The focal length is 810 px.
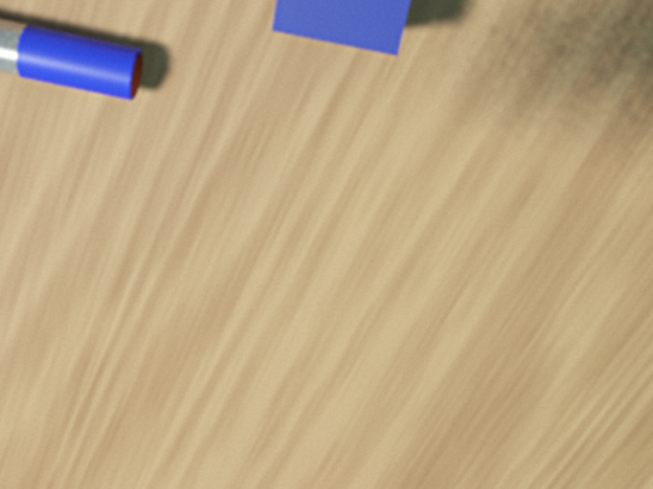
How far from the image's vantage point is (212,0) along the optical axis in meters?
0.226

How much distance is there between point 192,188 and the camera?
25.0 centimetres

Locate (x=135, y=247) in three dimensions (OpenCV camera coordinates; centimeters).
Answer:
(-6.1, 0.1, 25.9)

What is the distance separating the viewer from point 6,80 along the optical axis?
23.7 cm

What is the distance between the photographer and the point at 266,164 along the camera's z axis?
0.246 metres

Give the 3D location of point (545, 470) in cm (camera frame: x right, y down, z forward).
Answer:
(8.1, 8.3, 29.5)

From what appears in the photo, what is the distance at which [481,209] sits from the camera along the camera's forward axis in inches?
9.86

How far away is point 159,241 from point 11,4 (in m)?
0.080

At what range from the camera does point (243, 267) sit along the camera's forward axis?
0.261 metres

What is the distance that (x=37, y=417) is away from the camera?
29.0cm

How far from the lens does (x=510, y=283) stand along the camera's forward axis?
261mm

